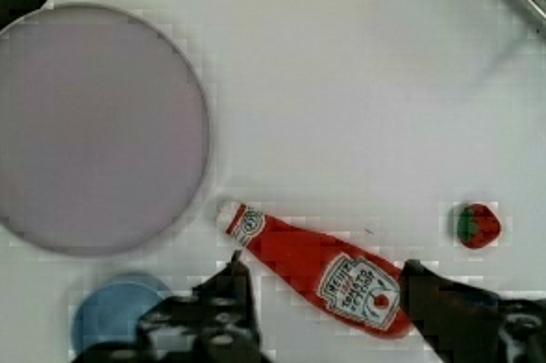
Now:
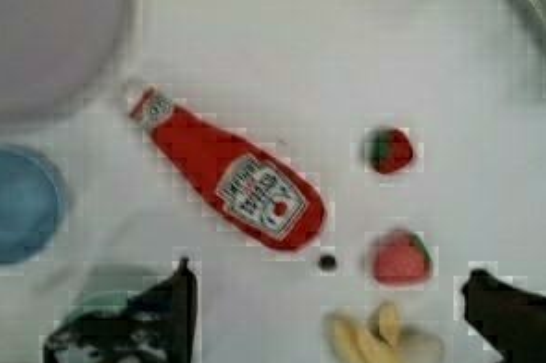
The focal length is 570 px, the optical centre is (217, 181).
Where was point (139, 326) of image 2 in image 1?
on the gripper
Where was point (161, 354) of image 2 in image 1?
on the gripper
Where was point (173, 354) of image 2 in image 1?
on the gripper
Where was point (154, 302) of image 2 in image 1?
on the gripper
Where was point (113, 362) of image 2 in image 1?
on the gripper
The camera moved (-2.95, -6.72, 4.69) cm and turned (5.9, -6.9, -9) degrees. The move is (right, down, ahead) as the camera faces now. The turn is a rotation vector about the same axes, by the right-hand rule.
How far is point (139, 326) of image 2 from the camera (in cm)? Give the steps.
Same point in image 1: it moves with the camera, so can't triangulate
Depth ≈ 11.9 cm
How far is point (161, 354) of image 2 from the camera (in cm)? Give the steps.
Same point in image 1: it moves with the camera, so can't triangulate
Depth ≈ 10.8 cm
